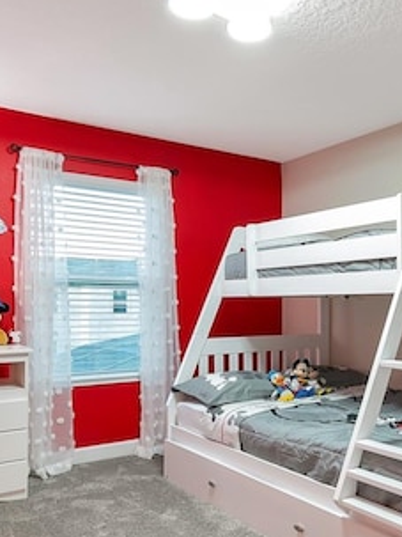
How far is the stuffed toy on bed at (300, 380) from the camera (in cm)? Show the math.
Endpoints: (272, 398), (329, 387)
Real size ≈ 35.0 cm
Size in the image = √((329 - 272)² + (398 - 387)²) = 58 px
Focal length ≈ 560 px
Depth = focal length × real size / size in the image = 560 × 35.0 / 58 = 337.9 cm
